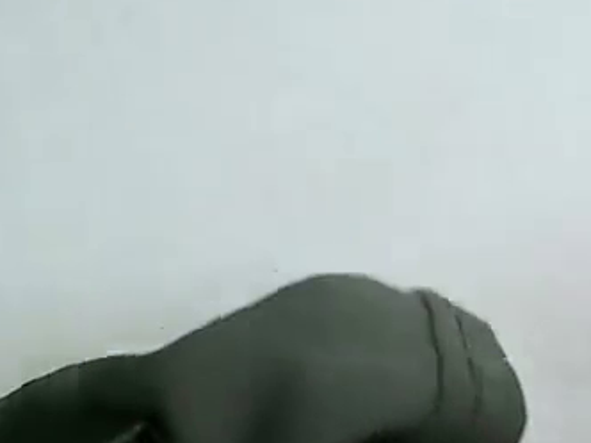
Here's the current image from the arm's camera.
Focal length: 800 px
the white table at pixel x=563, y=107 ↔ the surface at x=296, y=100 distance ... 0.122 m
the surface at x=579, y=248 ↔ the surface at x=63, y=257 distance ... 0.240 m
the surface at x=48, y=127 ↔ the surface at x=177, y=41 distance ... 0.080 m
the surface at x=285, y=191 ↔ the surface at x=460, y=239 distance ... 0.084 m
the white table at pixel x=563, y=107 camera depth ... 0.365 m
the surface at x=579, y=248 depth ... 0.342 m
